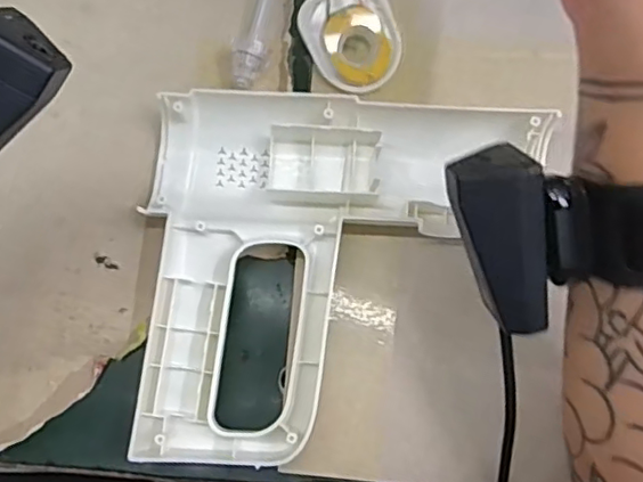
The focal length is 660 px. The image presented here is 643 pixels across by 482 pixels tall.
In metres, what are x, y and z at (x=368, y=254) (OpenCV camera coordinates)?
(0.025, 0.007, 0.355)

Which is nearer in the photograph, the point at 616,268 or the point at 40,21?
the point at 616,268

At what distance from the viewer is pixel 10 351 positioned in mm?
346

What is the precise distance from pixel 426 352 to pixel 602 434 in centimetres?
10.9

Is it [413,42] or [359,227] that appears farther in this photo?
[413,42]

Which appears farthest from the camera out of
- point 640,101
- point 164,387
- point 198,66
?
point 198,66

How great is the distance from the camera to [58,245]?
0.35 meters

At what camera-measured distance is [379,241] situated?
35.6 cm

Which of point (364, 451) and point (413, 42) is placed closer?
point (364, 451)

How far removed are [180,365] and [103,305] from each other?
0.179 feet

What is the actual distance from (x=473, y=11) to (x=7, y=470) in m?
0.35

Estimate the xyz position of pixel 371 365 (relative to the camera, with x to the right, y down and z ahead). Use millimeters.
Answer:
(25, 64, 342)

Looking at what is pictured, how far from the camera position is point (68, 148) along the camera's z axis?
362 millimetres

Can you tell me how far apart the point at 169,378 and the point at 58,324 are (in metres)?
0.07

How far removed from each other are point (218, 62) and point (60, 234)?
129mm

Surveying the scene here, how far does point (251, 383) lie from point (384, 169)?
0.13 metres

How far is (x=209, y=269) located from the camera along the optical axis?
1.106ft

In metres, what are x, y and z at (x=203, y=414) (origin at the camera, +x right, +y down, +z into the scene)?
(-0.057, 0.083, 0.315)

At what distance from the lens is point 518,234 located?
0.24 meters

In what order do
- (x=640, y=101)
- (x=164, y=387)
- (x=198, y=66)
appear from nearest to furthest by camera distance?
1. (x=640, y=101)
2. (x=164, y=387)
3. (x=198, y=66)

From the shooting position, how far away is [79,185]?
359 mm

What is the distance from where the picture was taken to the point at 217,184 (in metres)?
0.36

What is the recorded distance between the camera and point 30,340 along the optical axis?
34.7 cm
